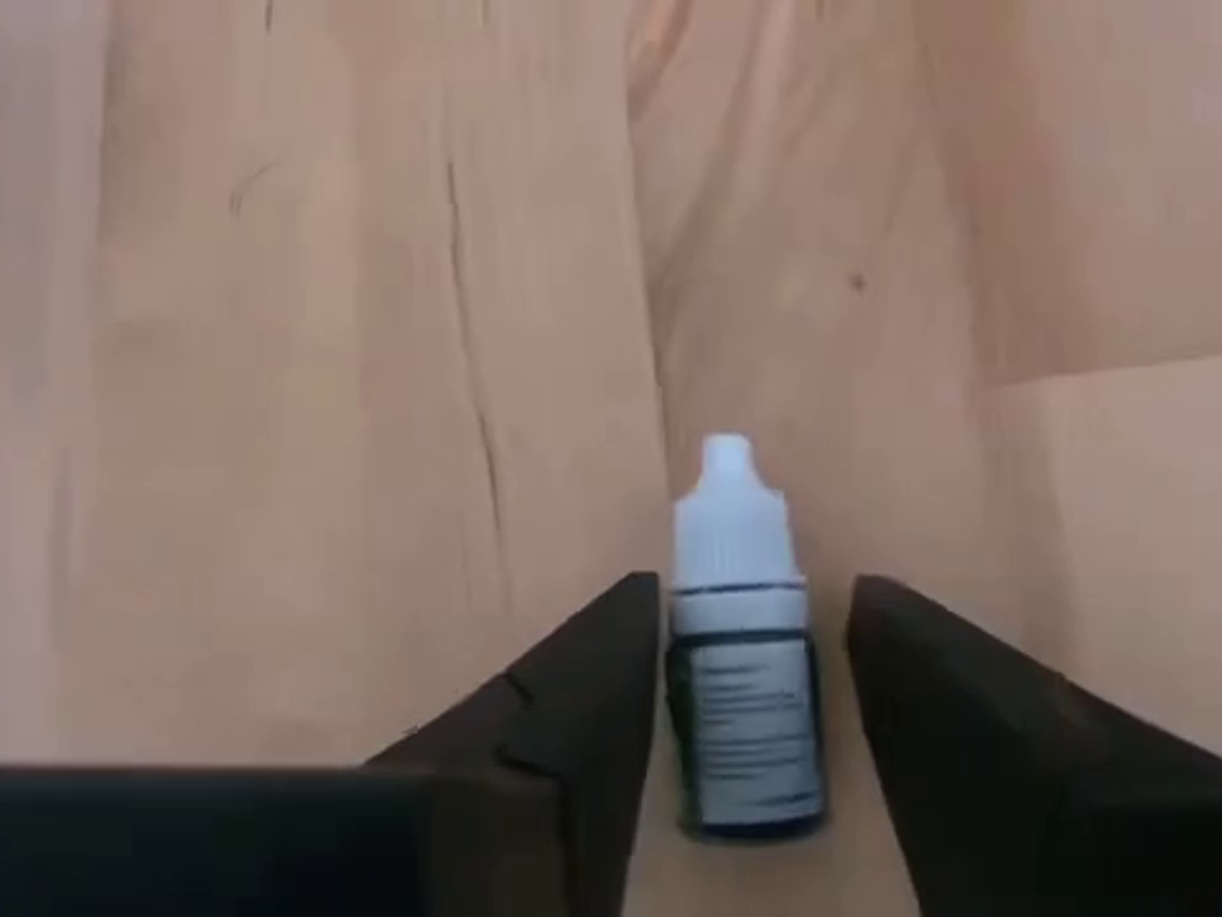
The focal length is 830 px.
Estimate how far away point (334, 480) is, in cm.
12.6
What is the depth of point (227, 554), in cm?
12.6
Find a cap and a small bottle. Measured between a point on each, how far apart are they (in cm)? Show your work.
Cap: at (734, 533), depth ≈ 10.9 cm
Small bottle: at (744, 699), depth ≈ 10.3 cm
Difference in the image plane ≈ 2.0 cm
Depth difference = 10.9 - 10.3 = 0.6 cm
Distance = √(difference in the image plane² + depth difference²) = √(2.0² + 0.6²) = 2.1 cm
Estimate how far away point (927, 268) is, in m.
0.120
